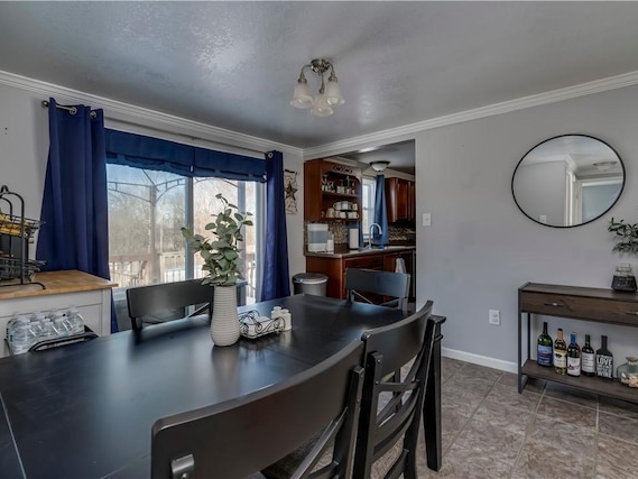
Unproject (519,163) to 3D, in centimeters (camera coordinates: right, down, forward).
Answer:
(163, -62, 263)

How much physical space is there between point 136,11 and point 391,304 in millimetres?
2158

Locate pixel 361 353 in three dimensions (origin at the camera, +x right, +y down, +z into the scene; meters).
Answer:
(0.10, 0.26, 0.75)

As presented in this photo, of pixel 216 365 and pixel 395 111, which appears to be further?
pixel 395 111

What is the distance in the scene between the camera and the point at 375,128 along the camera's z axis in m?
3.42

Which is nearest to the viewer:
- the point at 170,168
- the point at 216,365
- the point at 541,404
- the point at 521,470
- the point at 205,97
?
the point at 216,365

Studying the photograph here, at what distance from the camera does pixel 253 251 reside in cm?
395

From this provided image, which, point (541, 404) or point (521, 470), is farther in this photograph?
point (541, 404)

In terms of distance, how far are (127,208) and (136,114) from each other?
795 mm

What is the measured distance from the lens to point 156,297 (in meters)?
1.64

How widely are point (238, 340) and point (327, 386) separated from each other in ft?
2.55

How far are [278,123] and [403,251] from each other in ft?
9.28

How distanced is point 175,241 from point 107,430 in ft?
8.87

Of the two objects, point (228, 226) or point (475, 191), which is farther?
point (475, 191)

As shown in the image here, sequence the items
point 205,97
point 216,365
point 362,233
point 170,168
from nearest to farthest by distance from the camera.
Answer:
point 216,365
point 205,97
point 170,168
point 362,233

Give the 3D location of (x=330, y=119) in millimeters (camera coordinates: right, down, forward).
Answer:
(111, -1136, 3137)

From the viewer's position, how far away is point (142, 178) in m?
3.03

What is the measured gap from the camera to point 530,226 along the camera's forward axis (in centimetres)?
259

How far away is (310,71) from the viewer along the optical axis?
2.15 metres

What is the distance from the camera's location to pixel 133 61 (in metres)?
2.06

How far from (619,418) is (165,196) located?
150 inches

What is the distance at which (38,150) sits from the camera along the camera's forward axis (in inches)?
95.4

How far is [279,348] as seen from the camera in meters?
1.24
